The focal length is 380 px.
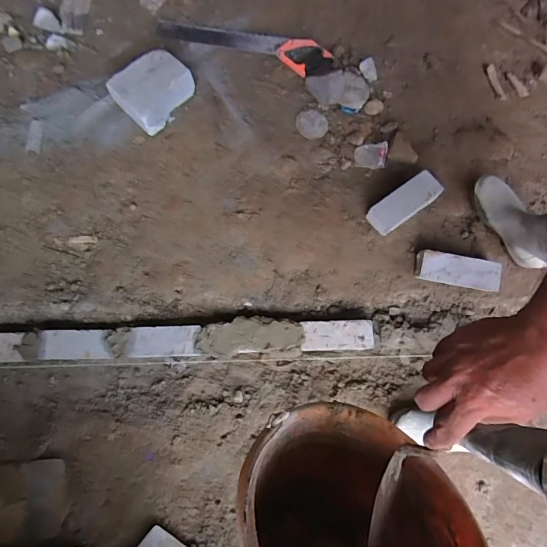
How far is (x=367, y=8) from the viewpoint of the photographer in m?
1.217

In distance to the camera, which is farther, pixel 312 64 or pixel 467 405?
pixel 312 64

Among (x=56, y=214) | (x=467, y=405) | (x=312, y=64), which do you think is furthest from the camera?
(x=312, y=64)

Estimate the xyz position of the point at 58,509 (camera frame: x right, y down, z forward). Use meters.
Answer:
(-0.512, 0.562, 0.895)

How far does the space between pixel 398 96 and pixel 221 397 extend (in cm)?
101.4

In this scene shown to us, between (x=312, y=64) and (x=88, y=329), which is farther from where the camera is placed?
(x=312, y=64)

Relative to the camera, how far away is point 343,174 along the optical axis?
1.083 meters

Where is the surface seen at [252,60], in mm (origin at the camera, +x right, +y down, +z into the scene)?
(-67, -661, 1170)

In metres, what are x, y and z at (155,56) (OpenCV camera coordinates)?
(-0.334, -0.613, 1.064)

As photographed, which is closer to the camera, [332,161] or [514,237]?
[514,237]

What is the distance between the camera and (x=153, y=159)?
3.497ft

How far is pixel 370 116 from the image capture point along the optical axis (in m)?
1.135

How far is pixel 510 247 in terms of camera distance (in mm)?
971

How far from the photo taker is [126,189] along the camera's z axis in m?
1.050

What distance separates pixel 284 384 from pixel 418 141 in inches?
30.74

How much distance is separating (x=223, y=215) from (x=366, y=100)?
22.27 inches

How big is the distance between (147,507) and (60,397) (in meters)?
0.355

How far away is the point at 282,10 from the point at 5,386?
1389 mm

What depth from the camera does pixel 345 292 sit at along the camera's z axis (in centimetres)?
102.0

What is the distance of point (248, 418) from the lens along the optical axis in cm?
95.5

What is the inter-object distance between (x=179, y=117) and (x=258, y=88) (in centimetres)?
26.3

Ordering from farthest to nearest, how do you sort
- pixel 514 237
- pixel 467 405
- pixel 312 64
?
pixel 312 64 → pixel 514 237 → pixel 467 405

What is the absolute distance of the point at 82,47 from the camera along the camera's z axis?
1.178m
